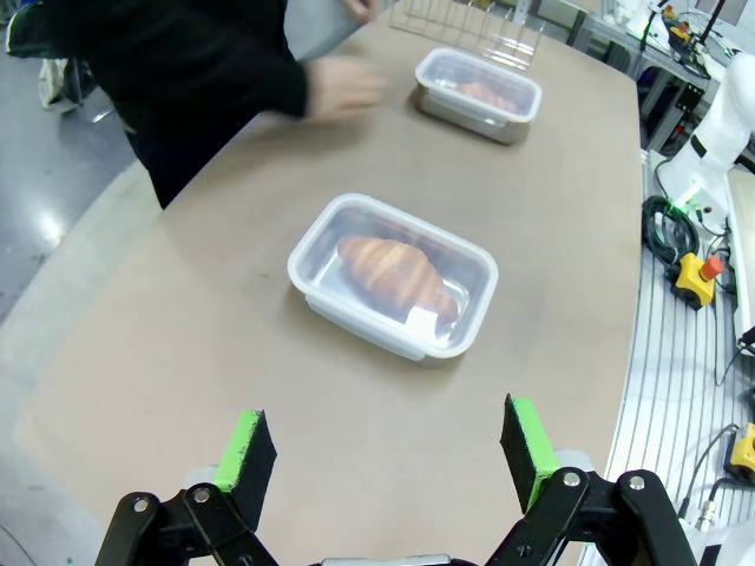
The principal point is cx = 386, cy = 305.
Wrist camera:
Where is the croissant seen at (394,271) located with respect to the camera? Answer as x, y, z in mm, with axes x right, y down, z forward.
(9, -37, 474)
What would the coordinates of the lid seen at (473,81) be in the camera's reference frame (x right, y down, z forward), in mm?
(153, -391, 667)
